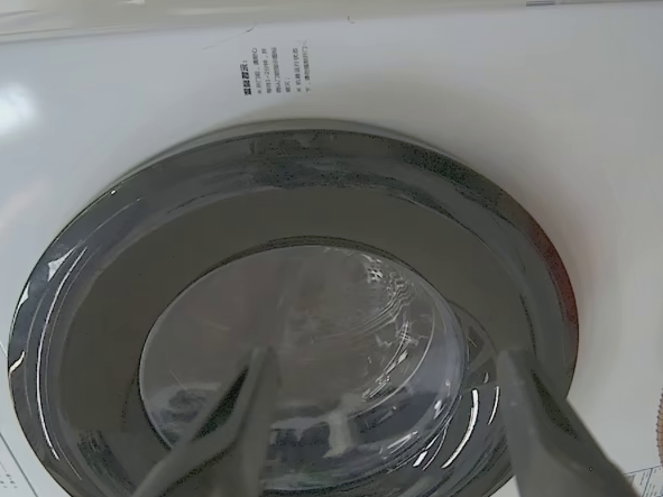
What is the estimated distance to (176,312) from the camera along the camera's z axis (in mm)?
466

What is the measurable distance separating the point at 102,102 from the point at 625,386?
54.8 centimetres

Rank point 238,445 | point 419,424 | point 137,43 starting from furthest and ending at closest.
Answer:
1. point 419,424
2. point 137,43
3. point 238,445

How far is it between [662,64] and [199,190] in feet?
1.154

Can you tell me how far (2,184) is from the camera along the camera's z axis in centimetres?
40.9

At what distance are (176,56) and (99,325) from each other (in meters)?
0.207

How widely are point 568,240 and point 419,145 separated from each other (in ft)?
0.574

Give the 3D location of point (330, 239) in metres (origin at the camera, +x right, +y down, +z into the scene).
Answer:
(0.000, -0.006, 0.418)

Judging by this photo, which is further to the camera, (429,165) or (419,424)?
(419,424)

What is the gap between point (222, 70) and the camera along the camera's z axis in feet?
1.261

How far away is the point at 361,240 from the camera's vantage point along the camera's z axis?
41.8 centimetres

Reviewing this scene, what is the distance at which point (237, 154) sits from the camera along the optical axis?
37.1 cm

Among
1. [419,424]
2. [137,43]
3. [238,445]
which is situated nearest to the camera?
[238,445]

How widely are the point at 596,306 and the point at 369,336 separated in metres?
0.216

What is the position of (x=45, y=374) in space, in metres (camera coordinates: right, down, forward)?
(-0.222, 0.099, 0.442)

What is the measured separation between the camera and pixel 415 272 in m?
0.443

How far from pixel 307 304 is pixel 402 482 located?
9.04 inches

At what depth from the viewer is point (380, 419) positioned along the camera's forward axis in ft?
1.883

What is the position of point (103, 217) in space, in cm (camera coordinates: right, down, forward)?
(-15.1, -2.0, 38.1)

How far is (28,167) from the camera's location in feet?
1.328

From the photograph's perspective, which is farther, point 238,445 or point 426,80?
point 426,80

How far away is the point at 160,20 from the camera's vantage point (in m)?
0.400

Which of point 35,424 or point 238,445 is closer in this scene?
point 238,445
